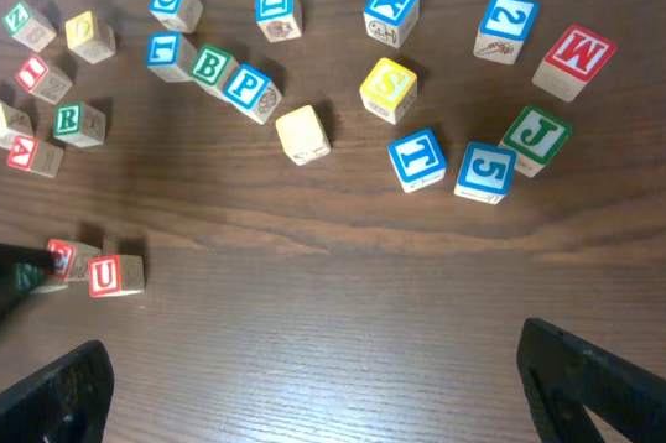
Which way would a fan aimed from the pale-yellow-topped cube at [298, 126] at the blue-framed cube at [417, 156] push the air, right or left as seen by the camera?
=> Right.
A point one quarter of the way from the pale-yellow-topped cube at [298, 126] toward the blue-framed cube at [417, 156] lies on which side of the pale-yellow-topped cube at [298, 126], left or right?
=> Right.
